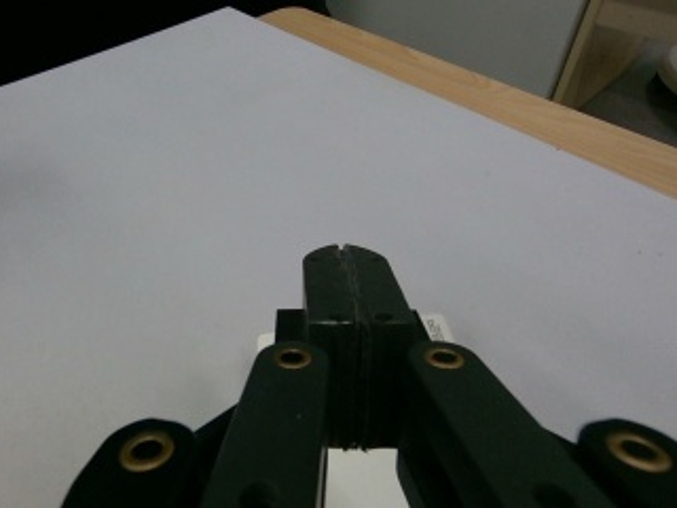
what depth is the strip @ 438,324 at ~210 millimetres
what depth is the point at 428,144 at ~342 millimetres
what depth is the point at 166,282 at ~249 millimetres
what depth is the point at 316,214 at ~289 millimetres
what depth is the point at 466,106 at ~413 millimetres
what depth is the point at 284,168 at ~321 millimetres
